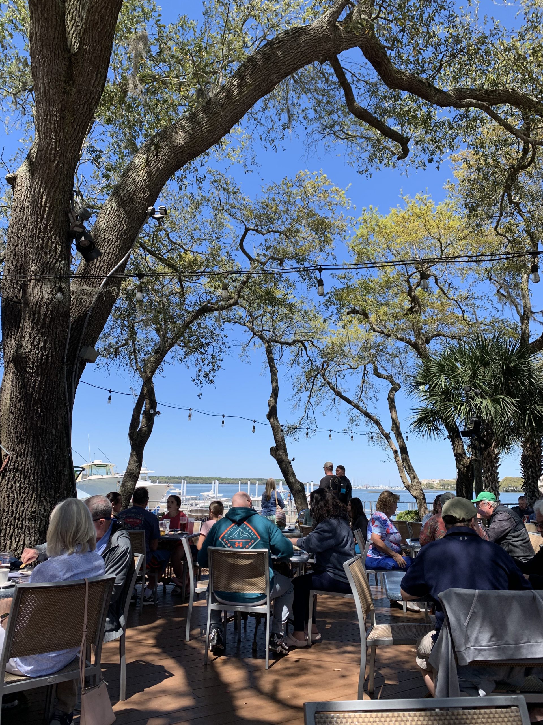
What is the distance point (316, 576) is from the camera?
4.33 m

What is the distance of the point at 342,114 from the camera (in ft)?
33.2

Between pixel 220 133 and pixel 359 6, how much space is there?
284 cm

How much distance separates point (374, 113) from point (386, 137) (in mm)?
572

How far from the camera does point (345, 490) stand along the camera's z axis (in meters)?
8.95

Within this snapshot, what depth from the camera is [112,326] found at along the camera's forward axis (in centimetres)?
1343

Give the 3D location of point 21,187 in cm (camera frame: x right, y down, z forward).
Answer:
(-234, -163, 527)

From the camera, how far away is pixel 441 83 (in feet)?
27.6

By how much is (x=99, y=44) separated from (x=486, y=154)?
271 inches

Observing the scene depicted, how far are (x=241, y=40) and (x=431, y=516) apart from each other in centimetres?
717

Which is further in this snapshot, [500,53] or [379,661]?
[500,53]

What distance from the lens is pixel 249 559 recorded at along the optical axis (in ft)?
12.6

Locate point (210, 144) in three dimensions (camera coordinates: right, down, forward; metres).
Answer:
(-0.66, -2.37, 6.12)

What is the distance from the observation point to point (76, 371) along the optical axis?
5578mm

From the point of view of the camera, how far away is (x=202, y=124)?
5.99 metres

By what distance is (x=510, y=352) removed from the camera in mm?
10891

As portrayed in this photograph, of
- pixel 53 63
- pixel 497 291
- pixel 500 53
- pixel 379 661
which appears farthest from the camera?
pixel 497 291

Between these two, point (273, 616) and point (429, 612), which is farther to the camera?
point (429, 612)

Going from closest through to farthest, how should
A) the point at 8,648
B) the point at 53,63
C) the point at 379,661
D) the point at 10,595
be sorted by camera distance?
the point at 8,648
the point at 10,595
the point at 379,661
the point at 53,63

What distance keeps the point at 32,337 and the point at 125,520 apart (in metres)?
2.05

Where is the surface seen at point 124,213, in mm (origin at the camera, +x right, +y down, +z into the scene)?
(-1510, -1527, 5801)

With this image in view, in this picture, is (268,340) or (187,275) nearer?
(187,275)

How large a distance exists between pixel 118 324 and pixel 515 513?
10483mm
